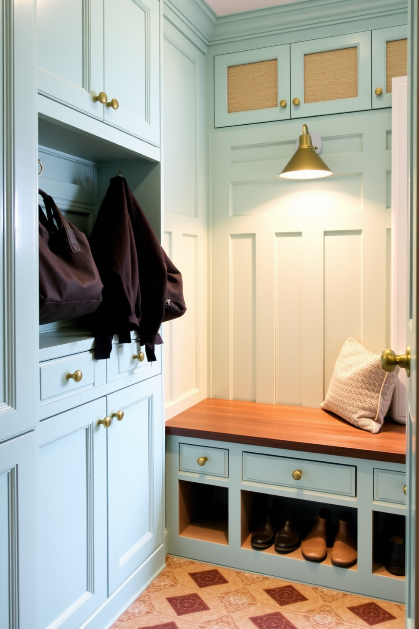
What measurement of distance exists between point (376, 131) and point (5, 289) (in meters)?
1.95

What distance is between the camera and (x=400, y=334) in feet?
7.75

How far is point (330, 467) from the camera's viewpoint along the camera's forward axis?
208cm

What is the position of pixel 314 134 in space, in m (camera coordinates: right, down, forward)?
(0.51, -0.87, 2.56)

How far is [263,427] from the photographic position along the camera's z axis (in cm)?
229

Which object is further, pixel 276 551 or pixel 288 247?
pixel 288 247

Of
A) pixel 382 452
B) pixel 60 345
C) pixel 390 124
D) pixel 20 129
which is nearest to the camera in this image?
pixel 20 129

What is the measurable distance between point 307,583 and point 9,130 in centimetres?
192

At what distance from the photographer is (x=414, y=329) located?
2.60 feet

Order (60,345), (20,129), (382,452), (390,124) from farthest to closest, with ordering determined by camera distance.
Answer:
(390,124)
(382,452)
(60,345)
(20,129)

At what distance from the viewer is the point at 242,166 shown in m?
2.72

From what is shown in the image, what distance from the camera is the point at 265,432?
222cm

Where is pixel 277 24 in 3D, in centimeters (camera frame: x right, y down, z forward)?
(33, -141, 259)

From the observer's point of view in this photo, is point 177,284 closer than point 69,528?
No

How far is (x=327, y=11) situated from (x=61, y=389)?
2151 millimetres

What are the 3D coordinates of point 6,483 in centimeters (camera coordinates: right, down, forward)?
(-47, 39, 121)

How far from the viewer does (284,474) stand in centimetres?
215

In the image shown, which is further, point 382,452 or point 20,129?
point 382,452

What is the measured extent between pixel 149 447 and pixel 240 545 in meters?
0.58

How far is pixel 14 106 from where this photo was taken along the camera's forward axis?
47.2 inches

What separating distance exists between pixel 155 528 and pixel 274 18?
7.87 feet

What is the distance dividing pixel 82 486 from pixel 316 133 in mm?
1919

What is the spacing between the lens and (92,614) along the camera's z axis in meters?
1.68
